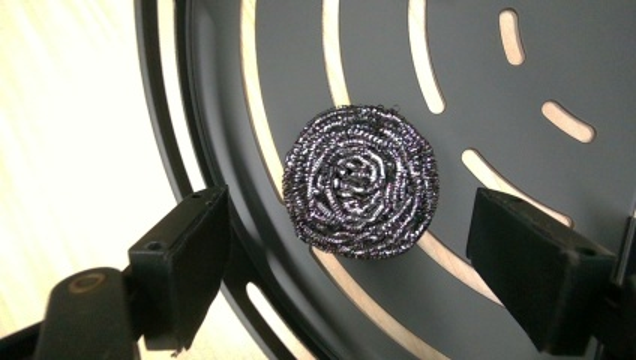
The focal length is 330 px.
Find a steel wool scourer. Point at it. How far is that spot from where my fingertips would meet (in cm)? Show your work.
Where the fingertips would meet: pixel (343, 198), depth ≈ 11.2 cm
Steel wool scourer: pixel (360, 180), depth ≈ 11.5 cm
Forward = object depth - fingertip depth = 11.5 - 11.2 = 0.3 cm
Right of the fingertips ≈ 0.6 cm
Down from the fingertips ≈ -0.6 cm
Distance = √(forward² + right² + down²) = √(0.3² + 0.6² + (-0.6)²) = 0.9 cm
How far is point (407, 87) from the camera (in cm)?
15.2
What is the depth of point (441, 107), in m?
0.15
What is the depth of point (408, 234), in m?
0.12
